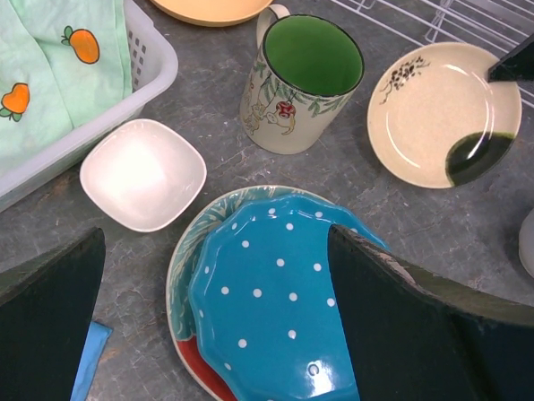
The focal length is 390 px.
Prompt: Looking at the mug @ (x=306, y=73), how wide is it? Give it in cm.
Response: Around 9.6 cm across.

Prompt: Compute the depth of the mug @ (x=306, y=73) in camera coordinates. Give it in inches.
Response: Estimated at 17.0 in.

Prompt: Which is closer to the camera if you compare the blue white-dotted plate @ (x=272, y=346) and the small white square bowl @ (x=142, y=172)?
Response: The blue white-dotted plate, I think.

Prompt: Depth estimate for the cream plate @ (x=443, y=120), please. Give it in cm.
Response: I'd say 41.7 cm.

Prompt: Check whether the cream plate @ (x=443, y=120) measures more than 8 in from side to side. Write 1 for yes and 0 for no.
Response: 0

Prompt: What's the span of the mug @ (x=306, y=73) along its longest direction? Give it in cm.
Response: Around 14.5 cm, longest side.

